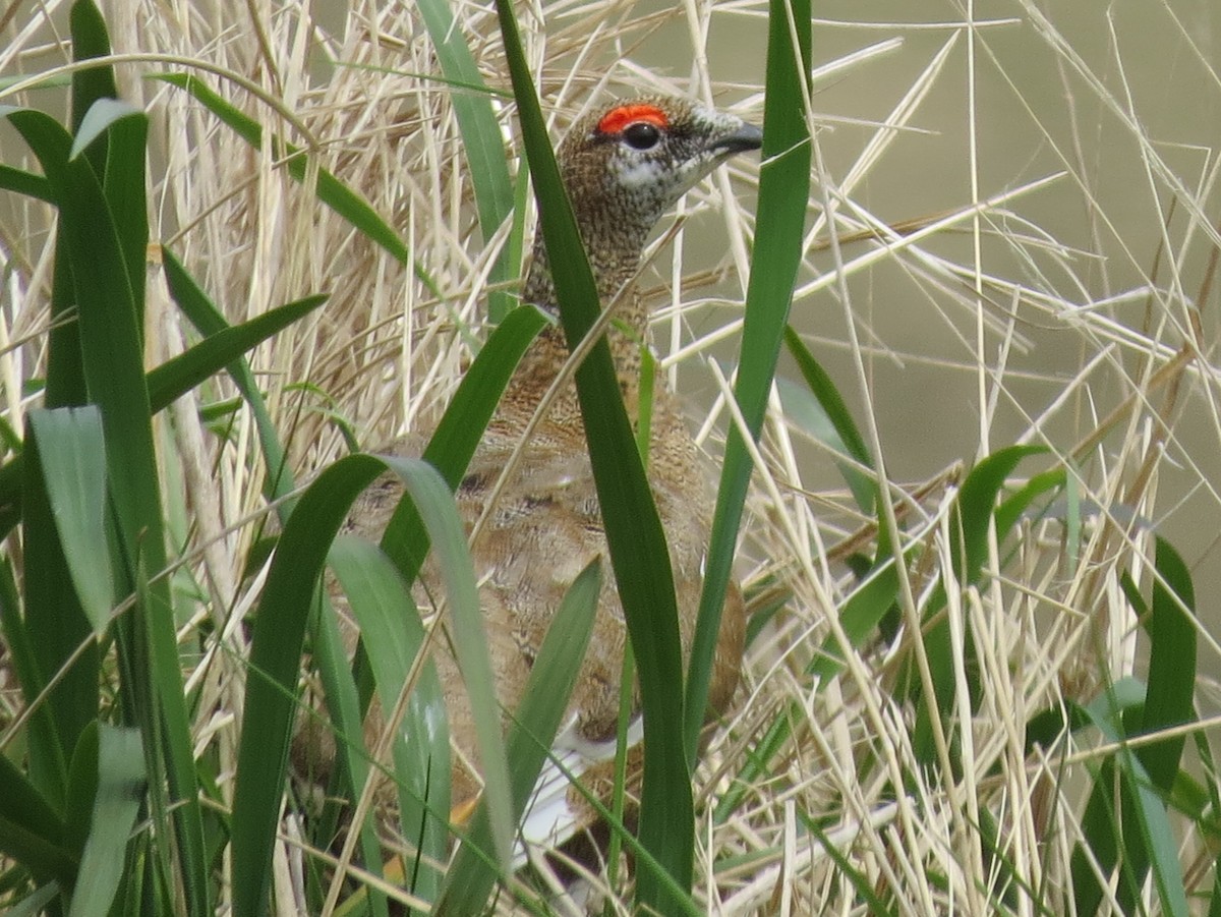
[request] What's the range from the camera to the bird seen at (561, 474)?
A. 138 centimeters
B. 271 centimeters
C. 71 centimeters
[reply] C.
